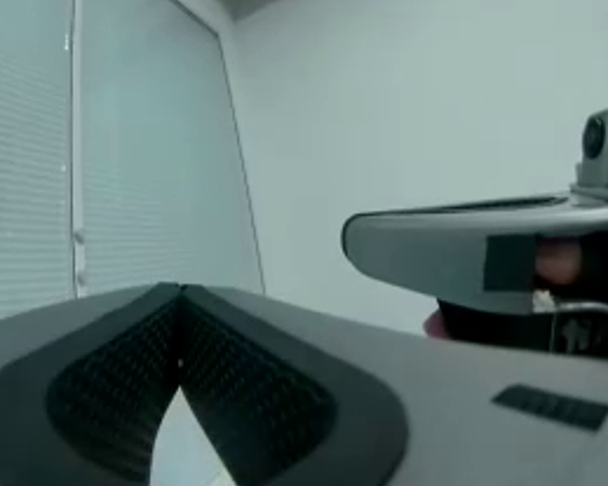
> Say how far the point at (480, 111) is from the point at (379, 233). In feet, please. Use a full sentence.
The actual distance between the point at (480, 111) and the point at (379, 233) is close to 5.7 feet.
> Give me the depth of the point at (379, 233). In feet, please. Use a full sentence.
The distance between the lens and the point at (379, 233) is 0.5 feet.
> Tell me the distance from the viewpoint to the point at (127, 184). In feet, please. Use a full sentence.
The estimated depth of the point at (127, 184) from the camera is 3.1 feet.
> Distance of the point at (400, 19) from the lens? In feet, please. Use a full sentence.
The distance from the camera to the point at (400, 19) is 5.5 feet.
